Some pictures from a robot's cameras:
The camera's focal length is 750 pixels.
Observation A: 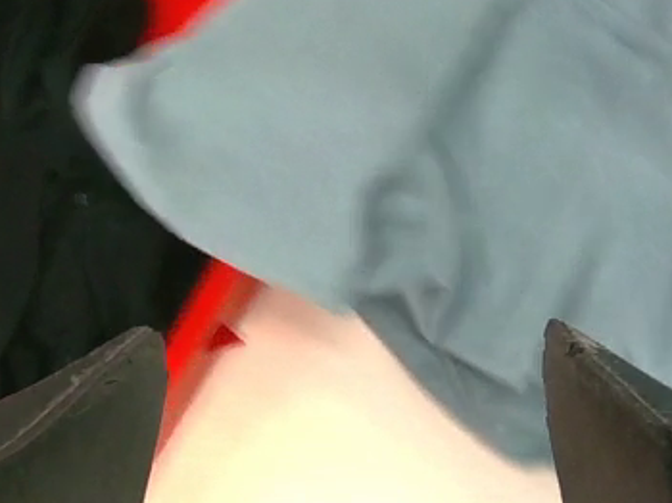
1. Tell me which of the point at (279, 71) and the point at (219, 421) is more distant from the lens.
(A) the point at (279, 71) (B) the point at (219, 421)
(B)
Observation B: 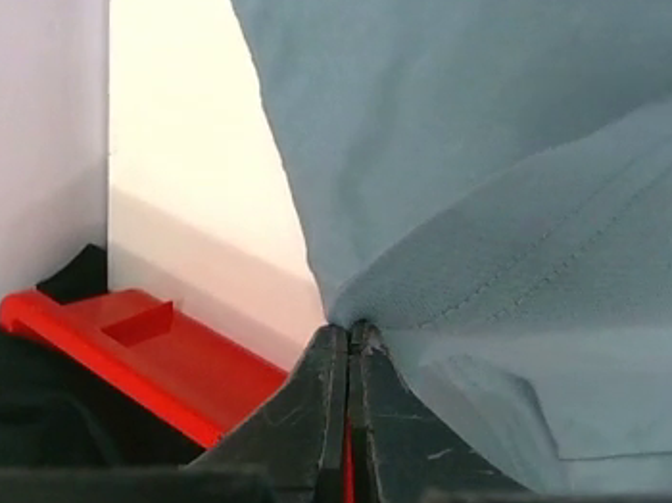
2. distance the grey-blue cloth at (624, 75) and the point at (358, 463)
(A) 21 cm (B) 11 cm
(A)
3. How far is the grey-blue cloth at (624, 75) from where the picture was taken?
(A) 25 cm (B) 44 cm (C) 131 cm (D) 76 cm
(A)
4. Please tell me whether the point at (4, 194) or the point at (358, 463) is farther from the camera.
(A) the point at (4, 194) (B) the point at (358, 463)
(A)
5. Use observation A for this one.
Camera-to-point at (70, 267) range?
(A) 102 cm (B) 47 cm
(B)
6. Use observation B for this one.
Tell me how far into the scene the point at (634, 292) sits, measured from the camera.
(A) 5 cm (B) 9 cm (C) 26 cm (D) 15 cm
(C)
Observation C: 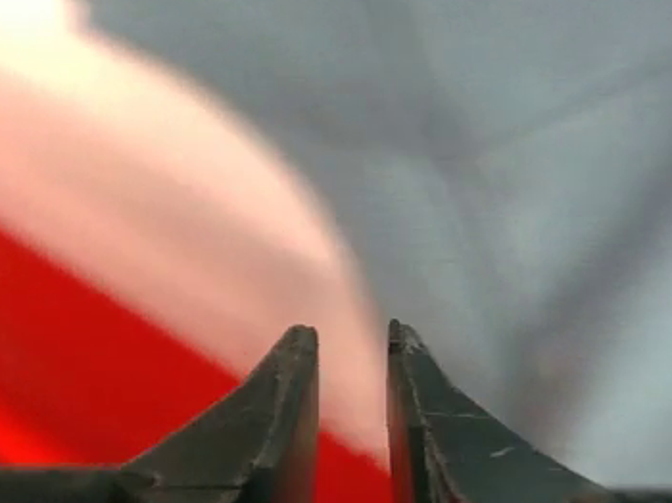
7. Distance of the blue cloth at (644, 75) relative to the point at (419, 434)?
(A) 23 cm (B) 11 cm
(B)
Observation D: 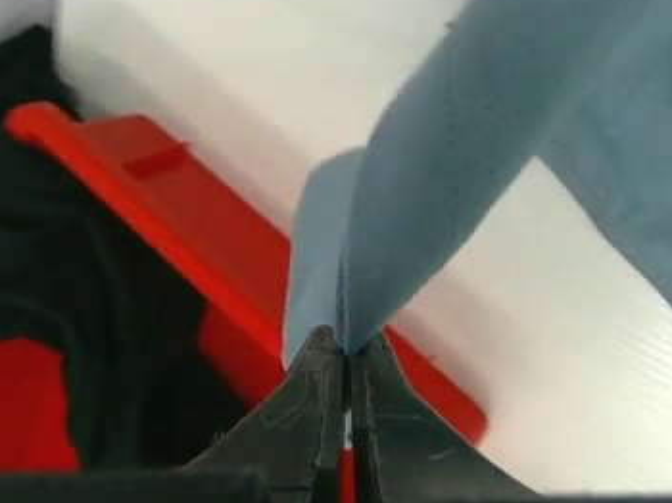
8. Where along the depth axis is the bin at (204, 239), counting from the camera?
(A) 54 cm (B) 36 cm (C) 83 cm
(B)
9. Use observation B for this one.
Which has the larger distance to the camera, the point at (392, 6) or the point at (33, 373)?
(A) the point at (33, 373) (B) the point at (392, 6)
(A)
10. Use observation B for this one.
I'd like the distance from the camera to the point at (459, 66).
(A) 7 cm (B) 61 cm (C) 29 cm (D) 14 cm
(C)
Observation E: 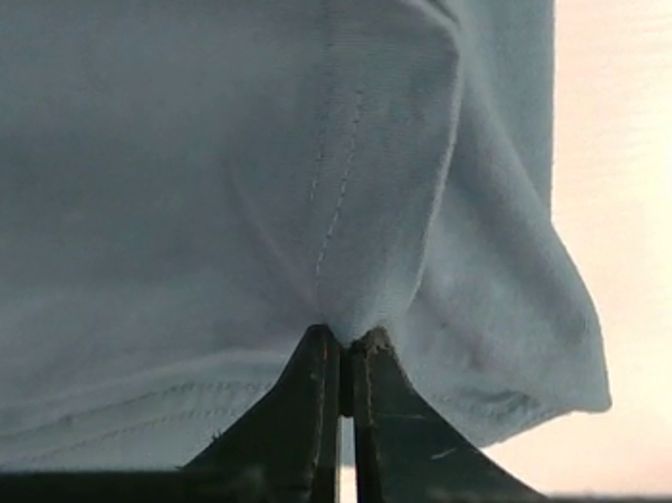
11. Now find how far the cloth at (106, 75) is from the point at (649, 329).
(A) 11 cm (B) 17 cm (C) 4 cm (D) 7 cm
(B)
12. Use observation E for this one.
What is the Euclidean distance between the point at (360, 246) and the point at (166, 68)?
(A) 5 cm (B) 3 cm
(A)
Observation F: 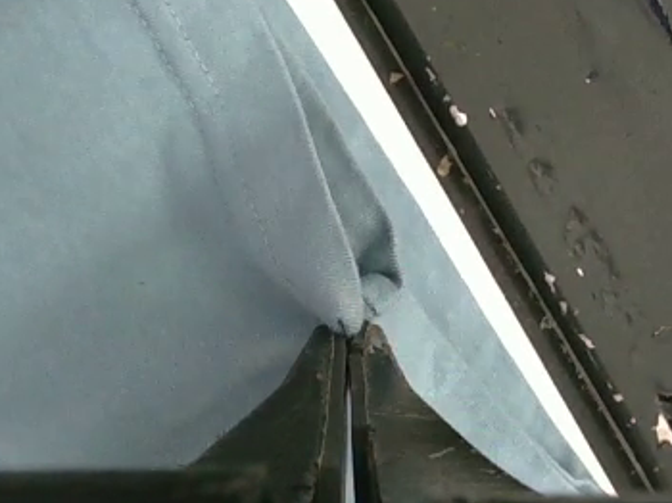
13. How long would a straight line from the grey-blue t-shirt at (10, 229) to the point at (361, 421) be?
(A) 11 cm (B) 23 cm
(A)
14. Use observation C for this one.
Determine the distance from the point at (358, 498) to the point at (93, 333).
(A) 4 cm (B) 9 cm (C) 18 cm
(B)
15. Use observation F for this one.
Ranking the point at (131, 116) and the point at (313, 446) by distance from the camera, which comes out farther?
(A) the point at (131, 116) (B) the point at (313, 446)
(A)
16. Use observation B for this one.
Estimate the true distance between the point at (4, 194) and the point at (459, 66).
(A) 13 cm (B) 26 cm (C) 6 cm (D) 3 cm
(B)
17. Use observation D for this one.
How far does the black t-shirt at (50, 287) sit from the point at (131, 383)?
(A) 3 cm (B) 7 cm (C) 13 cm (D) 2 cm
(B)
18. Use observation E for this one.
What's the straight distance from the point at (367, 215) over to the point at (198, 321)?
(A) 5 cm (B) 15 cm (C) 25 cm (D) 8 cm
(A)
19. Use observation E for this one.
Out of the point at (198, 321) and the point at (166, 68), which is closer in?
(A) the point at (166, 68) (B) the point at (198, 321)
(A)
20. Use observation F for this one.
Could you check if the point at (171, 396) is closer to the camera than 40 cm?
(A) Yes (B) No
(A)
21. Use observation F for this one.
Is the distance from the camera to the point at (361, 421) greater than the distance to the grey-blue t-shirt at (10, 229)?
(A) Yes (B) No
(B)
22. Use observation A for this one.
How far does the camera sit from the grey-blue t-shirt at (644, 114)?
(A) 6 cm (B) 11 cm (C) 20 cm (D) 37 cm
(D)
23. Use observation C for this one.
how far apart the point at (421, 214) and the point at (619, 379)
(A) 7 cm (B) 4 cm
(A)
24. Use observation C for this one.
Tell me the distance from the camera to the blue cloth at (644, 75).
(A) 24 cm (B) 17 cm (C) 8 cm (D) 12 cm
(B)
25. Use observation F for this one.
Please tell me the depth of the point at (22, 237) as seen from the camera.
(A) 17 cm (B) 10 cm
(A)
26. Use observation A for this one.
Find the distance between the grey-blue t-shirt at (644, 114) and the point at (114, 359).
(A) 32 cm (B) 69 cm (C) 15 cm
(A)
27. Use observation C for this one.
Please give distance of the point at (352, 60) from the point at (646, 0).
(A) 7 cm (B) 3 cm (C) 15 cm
(A)
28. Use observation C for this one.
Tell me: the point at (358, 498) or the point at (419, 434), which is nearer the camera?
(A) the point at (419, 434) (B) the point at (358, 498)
(A)
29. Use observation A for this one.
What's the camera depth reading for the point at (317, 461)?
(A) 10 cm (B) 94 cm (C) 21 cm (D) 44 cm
(D)
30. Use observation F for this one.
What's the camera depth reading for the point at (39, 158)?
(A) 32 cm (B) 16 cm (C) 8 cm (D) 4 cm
(B)
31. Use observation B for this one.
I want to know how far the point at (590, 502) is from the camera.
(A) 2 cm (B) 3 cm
(B)
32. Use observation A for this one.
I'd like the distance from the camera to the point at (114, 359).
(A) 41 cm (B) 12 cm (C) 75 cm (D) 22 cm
(B)
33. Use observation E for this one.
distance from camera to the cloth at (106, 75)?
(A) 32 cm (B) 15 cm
(B)
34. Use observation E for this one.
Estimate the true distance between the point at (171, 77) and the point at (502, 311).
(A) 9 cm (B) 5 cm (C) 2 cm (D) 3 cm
(A)
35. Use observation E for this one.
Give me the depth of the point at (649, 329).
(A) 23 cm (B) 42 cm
(A)
